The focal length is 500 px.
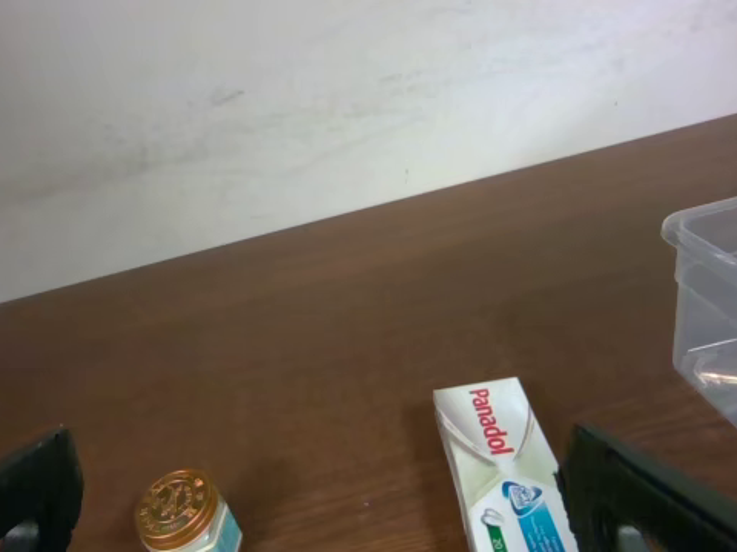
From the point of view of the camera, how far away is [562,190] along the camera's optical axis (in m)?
0.574

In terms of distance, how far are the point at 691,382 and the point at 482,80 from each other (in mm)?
406

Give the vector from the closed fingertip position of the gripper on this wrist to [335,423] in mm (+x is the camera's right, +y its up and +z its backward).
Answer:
(-13, -65, -238)

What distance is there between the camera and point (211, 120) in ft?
1.836

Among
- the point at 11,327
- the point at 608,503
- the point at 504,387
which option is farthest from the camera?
the point at 11,327

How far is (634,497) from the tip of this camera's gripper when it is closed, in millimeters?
52

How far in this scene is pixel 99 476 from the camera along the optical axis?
0.327 meters

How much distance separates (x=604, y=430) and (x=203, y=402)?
0.273 meters

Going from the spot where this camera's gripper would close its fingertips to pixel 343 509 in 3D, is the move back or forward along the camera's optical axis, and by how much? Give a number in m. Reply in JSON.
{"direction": "forward", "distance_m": 0.183}

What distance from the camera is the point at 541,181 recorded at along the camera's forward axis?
60.6 centimetres

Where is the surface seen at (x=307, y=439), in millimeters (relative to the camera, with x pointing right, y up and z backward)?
(-41, -108, -326)

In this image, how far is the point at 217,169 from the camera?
1.923 feet

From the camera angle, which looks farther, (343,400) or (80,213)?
(80,213)

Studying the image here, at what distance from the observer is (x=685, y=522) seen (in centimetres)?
6.7

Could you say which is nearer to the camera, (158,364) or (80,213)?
(158,364)

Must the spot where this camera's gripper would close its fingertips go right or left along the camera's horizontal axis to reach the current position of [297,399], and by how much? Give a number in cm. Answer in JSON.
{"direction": "left", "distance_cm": 4.3}

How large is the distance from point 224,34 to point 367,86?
0.166m

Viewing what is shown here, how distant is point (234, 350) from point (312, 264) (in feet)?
0.476

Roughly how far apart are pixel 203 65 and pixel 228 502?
44.9 cm

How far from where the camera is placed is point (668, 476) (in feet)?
0.247

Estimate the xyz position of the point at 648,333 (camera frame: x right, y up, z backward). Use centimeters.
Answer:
(19.1, -3.9, -35.6)

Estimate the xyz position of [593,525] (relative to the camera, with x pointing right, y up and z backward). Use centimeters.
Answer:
(3.8, -4.3, -8.8)

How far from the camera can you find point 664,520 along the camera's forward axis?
0.071m

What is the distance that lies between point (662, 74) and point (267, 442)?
0.620 metres

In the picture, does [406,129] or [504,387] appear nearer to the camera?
[504,387]

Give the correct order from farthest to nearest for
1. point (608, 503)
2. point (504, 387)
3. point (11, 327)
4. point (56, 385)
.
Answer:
point (11, 327)
point (56, 385)
point (504, 387)
point (608, 503)

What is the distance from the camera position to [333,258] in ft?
1.761
